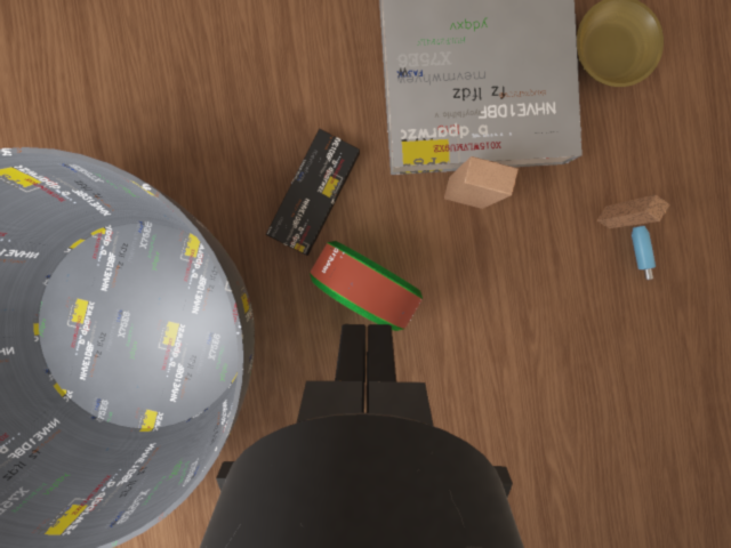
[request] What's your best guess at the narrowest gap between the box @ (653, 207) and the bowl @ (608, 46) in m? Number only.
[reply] 0.101
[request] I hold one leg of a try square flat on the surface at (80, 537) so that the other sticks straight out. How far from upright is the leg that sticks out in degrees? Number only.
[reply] 85
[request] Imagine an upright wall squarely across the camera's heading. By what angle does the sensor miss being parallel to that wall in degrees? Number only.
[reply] 88
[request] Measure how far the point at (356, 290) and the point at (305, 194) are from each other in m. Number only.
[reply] 0.113
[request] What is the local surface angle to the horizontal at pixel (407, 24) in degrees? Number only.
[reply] 0
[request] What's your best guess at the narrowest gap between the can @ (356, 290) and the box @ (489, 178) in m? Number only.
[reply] 0.084
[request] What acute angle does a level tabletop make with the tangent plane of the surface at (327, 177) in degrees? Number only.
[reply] 0
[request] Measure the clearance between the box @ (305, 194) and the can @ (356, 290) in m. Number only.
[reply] 0.021
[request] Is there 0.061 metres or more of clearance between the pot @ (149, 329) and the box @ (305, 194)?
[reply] No
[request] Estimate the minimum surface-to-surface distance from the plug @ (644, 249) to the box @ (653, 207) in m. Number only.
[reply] 0.016
